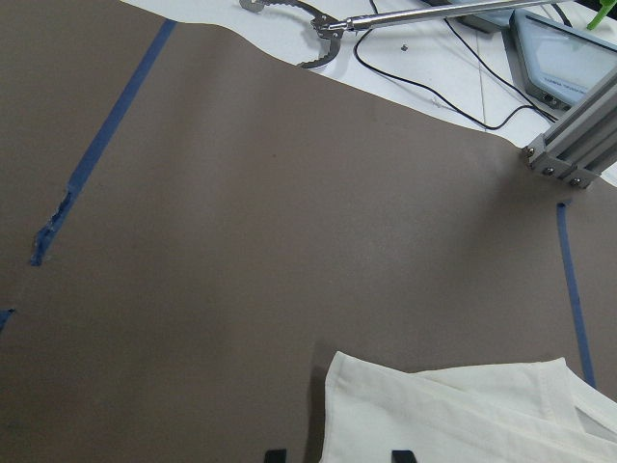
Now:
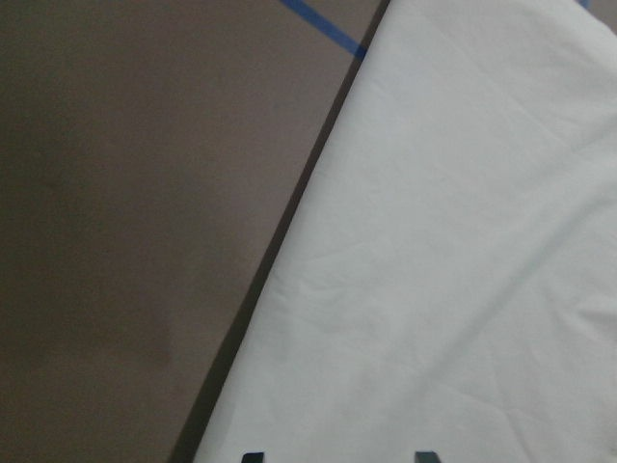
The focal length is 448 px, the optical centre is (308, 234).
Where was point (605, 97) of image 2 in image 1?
out of view
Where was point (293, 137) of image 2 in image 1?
out of view
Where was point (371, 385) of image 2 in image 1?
out of view
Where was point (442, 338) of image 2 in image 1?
out of view
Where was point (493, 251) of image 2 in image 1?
out of view
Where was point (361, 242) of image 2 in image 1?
out of view
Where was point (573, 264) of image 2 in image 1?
out of view
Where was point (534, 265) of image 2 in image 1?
out of view
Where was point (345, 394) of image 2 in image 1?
out of view
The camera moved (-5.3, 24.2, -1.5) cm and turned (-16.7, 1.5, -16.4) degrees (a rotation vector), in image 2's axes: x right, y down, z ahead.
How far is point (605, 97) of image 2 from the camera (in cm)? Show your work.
In image 1: out of view, so can't triangulate
Depth: about 38.8 cm
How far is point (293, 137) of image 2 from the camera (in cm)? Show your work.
In image 1: out of view, so can't triangulate
Depth: about 25.5 cm
